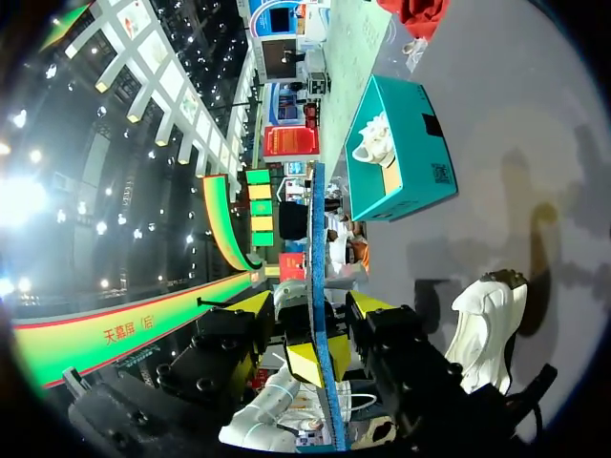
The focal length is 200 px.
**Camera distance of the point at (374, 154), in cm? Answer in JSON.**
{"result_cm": 57.1}

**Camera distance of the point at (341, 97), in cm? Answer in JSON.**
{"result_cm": 402.8}

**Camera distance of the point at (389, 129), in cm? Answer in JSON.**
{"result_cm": 34.0}

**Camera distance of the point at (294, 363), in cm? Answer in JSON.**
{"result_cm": 12.5}

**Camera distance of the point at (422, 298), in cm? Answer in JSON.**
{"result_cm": 45.2}

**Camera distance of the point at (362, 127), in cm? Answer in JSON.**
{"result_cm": 59.3}

